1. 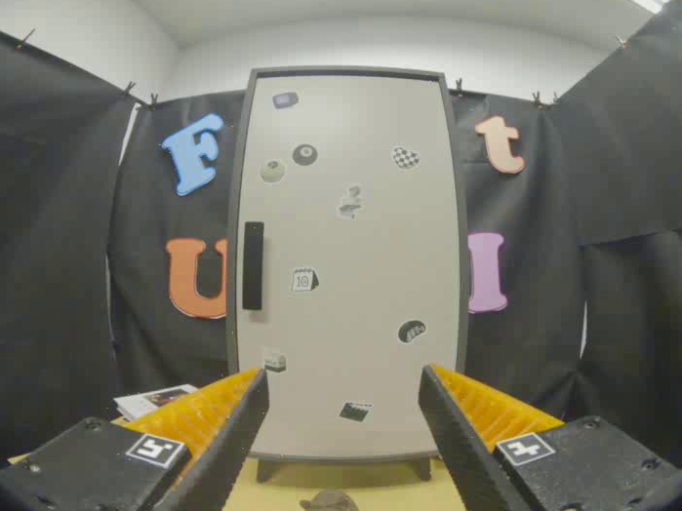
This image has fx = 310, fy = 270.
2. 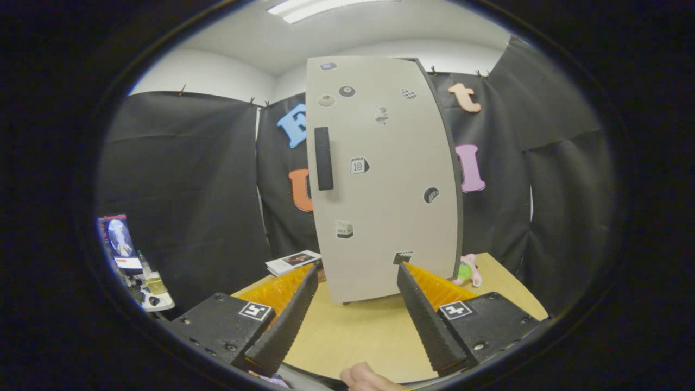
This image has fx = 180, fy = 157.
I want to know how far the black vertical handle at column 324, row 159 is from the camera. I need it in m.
Around 0.324 m.
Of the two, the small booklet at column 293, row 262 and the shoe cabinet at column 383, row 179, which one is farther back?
The small booklet.
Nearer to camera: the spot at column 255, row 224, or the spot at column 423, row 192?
The spot at column 423, row 192.
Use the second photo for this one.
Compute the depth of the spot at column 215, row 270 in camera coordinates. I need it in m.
Around 0.691 m.
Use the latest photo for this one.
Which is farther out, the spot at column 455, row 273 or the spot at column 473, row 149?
The spot at column 473, row 149.
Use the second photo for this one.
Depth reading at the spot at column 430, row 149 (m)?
Around 0.351 m.
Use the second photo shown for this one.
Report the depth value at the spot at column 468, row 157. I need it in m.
Around 0.793 m.
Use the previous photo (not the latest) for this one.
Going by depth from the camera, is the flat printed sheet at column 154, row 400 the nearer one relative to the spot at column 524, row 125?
Yep.
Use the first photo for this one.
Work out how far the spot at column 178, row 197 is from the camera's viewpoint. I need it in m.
Around 1.086 m.
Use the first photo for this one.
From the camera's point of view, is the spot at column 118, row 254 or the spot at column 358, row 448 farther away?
The spot at column 118, row 254.
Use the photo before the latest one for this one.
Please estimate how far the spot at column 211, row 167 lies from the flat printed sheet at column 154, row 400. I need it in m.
Around 0.955 m.
